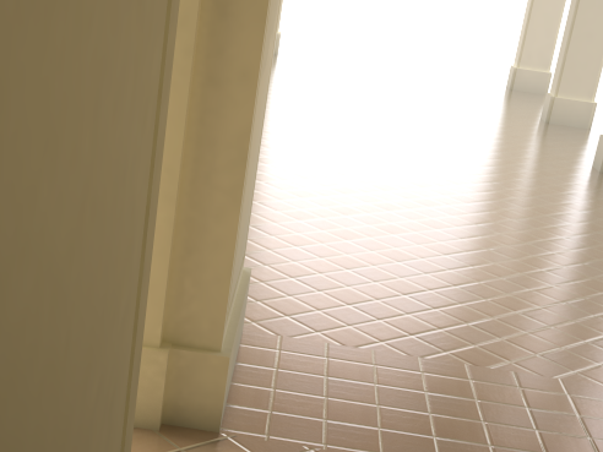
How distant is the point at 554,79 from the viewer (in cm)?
1803

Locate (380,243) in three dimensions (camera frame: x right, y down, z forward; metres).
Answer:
(0.68, 0.16, 9.36)

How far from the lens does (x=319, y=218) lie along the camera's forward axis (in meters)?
9.85

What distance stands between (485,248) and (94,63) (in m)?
8.72

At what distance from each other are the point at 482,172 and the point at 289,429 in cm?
803

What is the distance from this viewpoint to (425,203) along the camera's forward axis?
36.2 feet

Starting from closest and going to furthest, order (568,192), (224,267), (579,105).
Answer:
(224,267) → (568,192) → (579,105)

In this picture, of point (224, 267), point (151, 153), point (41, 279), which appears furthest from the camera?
point (224, 267)

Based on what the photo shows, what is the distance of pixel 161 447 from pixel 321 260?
3.65 meters

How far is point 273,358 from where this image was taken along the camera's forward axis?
6475 millimetres

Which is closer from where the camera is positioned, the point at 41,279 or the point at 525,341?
the point at 41,279

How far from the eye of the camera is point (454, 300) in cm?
810

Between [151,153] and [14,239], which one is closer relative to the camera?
[14,239]

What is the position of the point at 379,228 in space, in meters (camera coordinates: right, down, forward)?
(0.70, 0.03, 9.83)

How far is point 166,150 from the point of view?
498 centimetres

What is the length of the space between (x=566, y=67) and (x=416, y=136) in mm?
4125

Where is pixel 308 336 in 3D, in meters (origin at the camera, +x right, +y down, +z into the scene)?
(0.04, 0.72, 6.92)

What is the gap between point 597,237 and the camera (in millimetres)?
10756

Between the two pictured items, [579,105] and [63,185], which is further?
[579,105]

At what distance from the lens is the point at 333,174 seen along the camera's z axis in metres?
11.8

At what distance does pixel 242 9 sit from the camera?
4910mm

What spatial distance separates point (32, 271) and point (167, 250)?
4.09m

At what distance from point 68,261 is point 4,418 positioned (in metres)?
0.25
